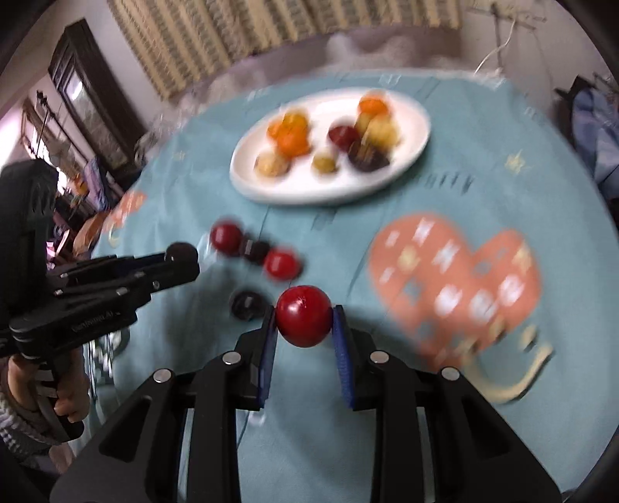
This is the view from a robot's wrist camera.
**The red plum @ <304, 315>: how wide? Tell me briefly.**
Width-wise, the red plum @ <304, 315> comes in at 2.8 cm.

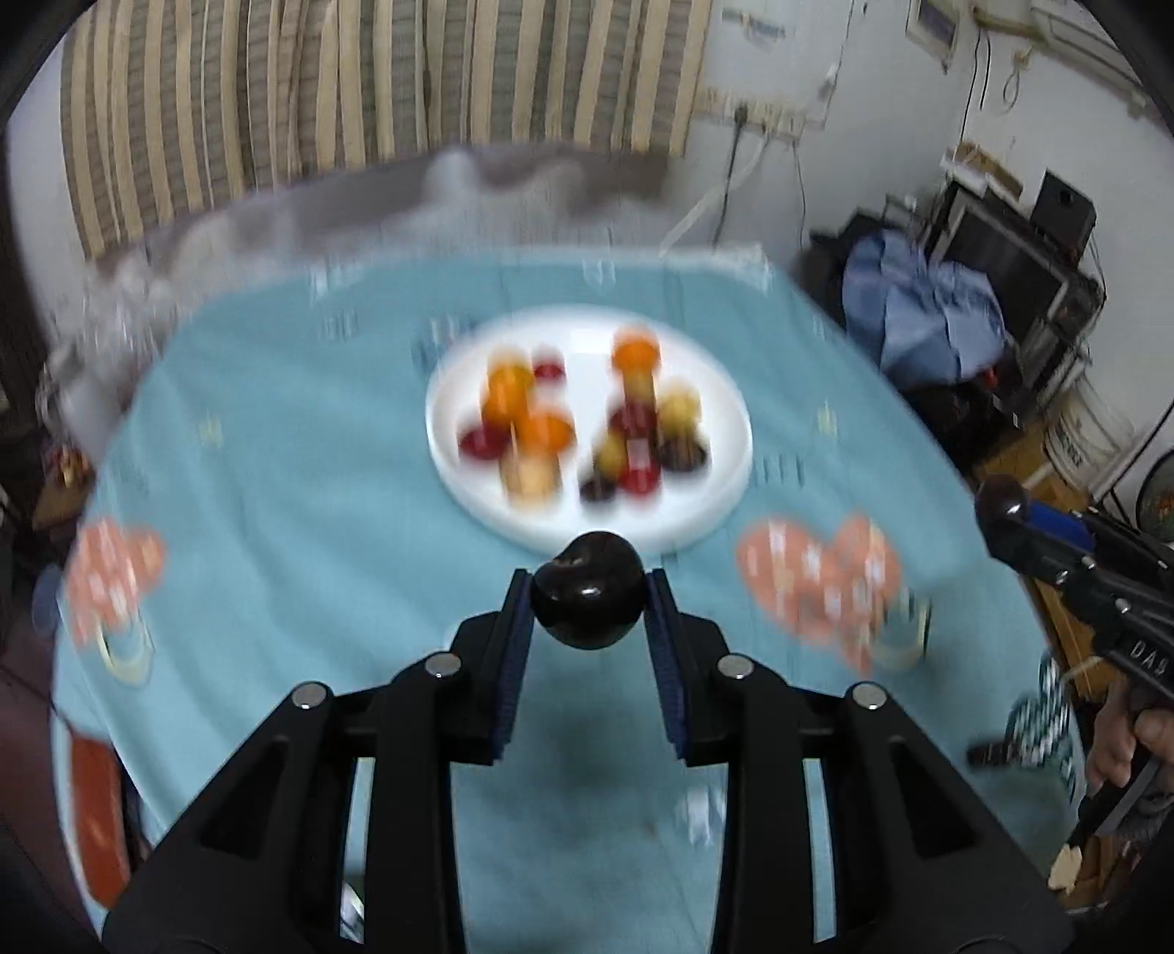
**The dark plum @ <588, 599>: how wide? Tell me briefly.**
Width-wise, the dark plum @ <588, 599> comes in at 3.2 cm.

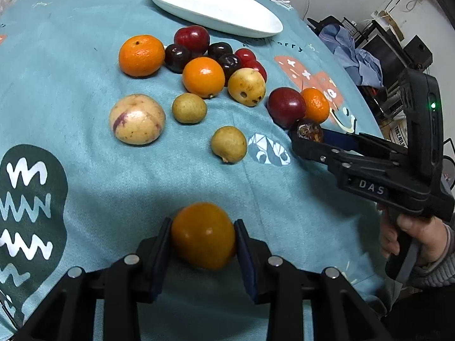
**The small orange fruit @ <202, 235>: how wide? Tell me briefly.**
Width-wise, the small orange fruit @ <202, 235> comes in at 3.5 cm.

